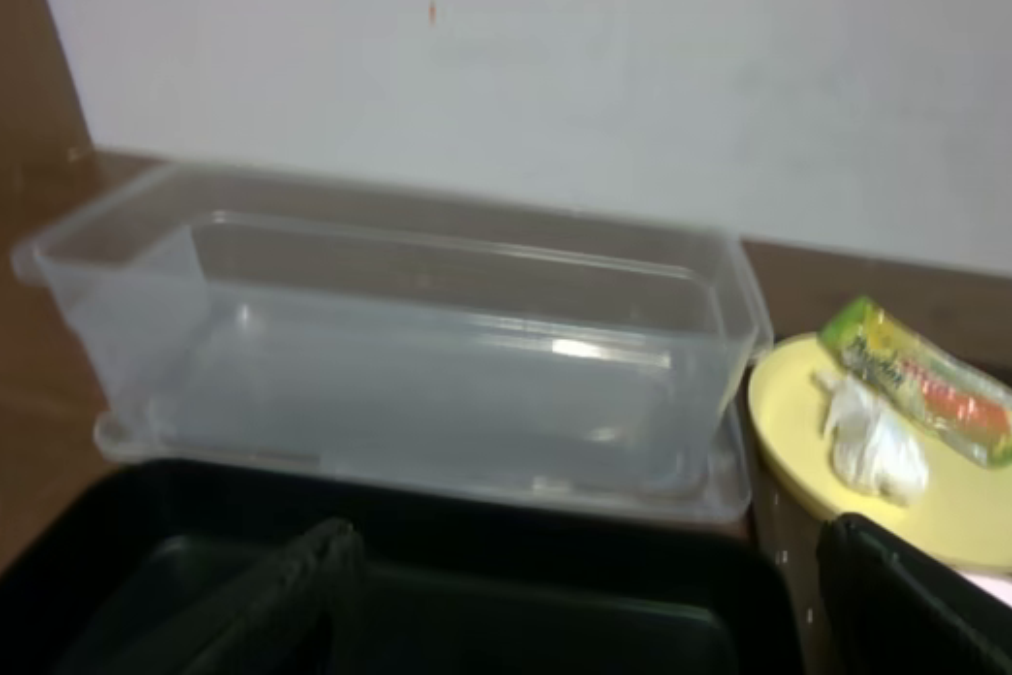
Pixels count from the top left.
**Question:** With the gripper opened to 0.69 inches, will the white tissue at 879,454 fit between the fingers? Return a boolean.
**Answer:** false

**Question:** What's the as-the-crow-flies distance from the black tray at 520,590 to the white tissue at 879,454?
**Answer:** 7.5 inches

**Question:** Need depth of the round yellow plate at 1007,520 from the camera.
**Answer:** 12.7 inches

